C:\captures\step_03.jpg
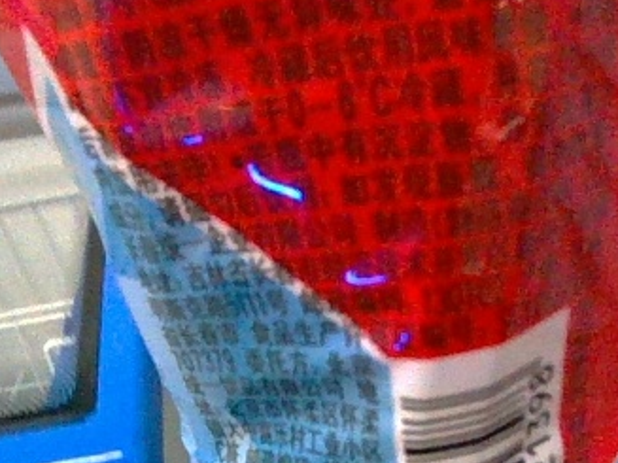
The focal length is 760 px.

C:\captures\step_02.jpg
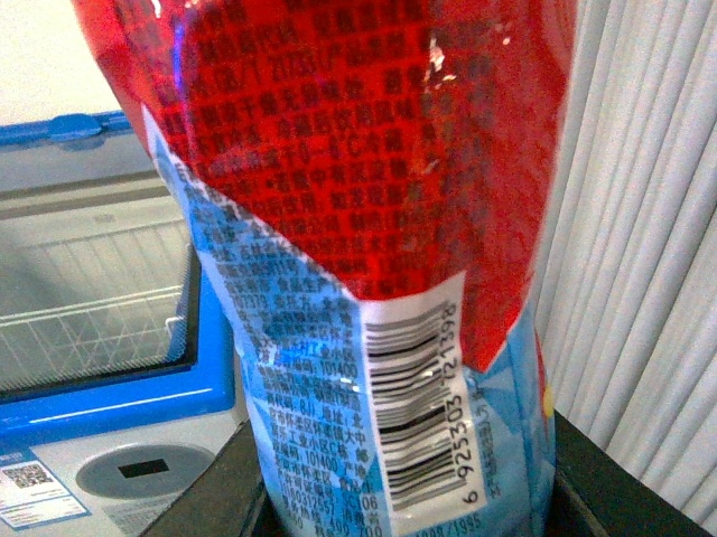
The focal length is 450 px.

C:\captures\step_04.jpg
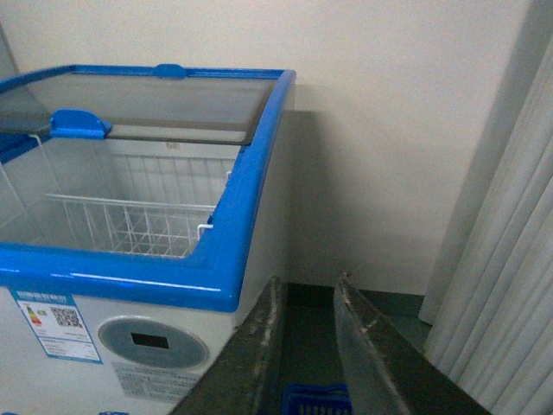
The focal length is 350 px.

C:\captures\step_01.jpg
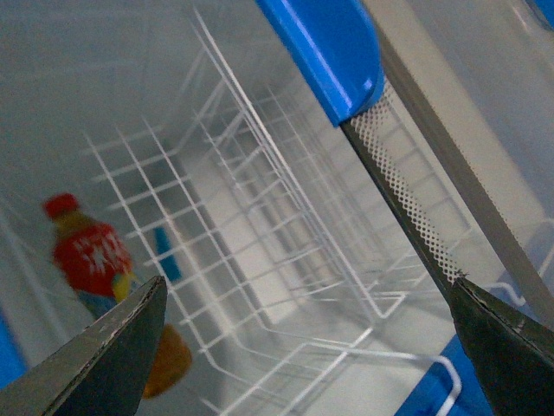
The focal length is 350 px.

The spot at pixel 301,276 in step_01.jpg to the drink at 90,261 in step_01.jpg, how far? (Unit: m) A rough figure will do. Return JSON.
{"answer_m": 0.33}
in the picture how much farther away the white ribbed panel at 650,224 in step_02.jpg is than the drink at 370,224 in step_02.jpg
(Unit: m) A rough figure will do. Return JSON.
{"answer_m": 0.39}
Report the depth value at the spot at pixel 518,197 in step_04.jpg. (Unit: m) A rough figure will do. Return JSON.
{"answer_m": 0.59}
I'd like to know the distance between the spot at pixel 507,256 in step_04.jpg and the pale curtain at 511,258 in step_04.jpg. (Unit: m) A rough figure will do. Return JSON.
{"answer_m": 0.05}
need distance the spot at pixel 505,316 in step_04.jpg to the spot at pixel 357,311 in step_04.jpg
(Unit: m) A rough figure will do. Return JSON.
{"answer_m": 0.69}
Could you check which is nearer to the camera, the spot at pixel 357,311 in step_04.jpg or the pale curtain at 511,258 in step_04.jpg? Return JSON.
{"answer": "spot at pixel 357,311 in step_04.jpg"}
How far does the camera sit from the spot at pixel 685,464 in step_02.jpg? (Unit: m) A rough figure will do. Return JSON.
{"answer_m": 0.44}
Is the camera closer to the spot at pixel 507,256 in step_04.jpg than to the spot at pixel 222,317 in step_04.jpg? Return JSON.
{"answer": false}
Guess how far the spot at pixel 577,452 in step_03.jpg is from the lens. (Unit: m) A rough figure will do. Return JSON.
{"answer_m": 0.06}
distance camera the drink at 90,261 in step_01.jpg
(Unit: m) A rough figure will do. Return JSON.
{"answer_m": 0.34}
